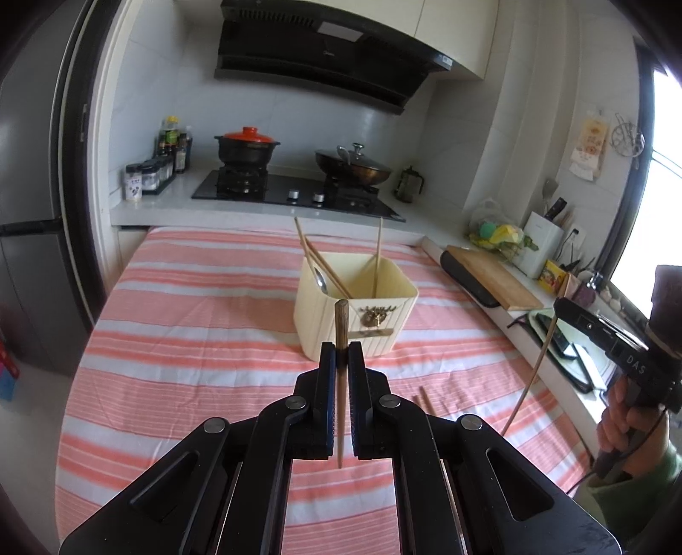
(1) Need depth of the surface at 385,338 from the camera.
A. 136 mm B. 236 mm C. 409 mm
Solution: C
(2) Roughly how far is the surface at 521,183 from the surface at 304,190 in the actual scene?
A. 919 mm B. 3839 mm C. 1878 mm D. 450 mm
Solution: A
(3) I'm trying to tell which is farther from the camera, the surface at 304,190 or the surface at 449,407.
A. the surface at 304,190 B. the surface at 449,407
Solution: A
